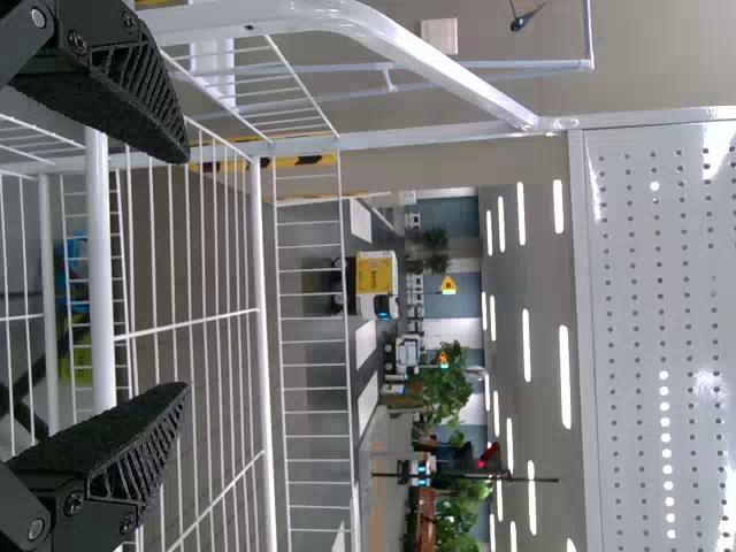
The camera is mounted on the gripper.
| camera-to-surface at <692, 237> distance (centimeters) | 45.3 |
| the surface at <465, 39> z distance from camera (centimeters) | 148.4 |
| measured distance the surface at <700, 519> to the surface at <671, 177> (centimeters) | 34.7 |
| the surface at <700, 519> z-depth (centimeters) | 45.2 |
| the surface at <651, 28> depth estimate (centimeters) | 139.2 |
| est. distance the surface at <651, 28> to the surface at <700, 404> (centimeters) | 140.7 |
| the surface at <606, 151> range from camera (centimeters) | 46.3 |
